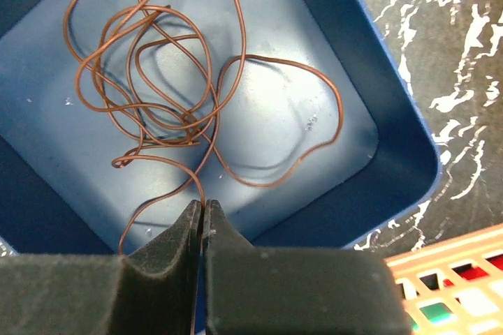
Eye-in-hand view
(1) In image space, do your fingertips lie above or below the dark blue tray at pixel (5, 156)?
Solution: below
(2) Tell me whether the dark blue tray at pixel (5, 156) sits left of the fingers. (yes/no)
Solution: yes
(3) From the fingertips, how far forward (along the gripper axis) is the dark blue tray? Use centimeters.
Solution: 3.6 cm
